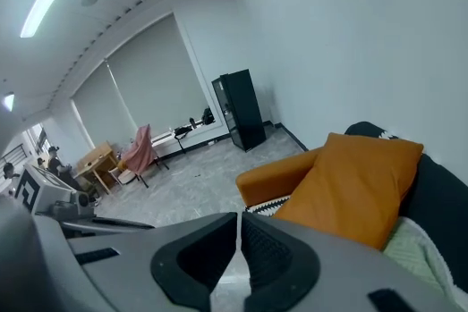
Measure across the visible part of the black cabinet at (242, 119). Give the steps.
Physical span ≈ 102.4 cm
Edge pixels: (229, 73), (250, 148)
Span in pixels = √((250 - 229)² + (148 - 73)²) = 78 px
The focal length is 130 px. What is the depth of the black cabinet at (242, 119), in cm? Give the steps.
Depth = focal length × physical span / span in pixels = 130 × 102.4 / 78 = 170.7 cm
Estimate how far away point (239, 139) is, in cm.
186.7
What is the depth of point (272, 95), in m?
2.083
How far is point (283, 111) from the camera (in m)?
1.865
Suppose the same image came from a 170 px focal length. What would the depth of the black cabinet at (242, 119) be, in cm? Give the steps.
Depth = focal length × physical span / span in pixels = 170 × 102.4 / 78 = 223.2 cm
